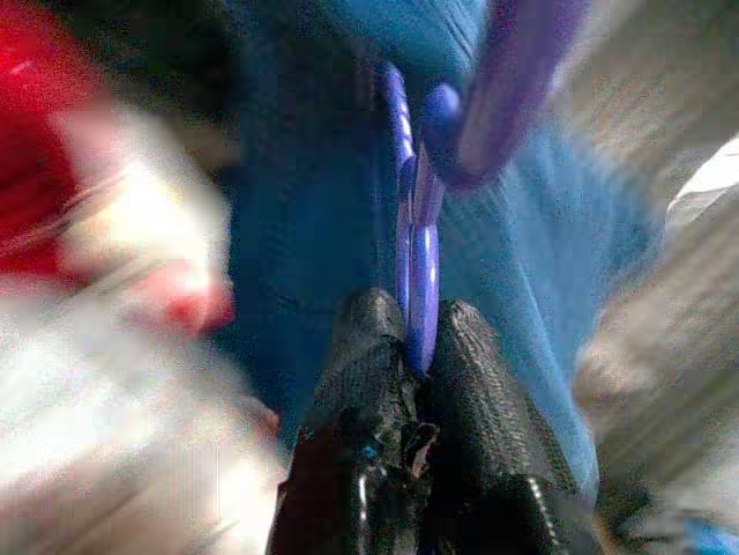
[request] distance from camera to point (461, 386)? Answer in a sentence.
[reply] Point (461, 386) appears at a camera distance of 0.066 meters.
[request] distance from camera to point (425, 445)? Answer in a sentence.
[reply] Point (425, 445) appears at a camera distance of 0.061 meters.
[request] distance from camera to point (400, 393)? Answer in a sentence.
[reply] Point (400, 393) appears at a camera distance of 0.065 meters.
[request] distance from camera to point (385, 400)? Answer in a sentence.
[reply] Point (385, 400) appears at a camera distance of 0.062 meters.
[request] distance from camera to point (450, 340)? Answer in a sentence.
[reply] Point (450, 340) appears at a camera distance of 0.075 meters.
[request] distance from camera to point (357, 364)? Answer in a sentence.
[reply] Point (357, 364) appears at a camera distance of 0.068 meters.
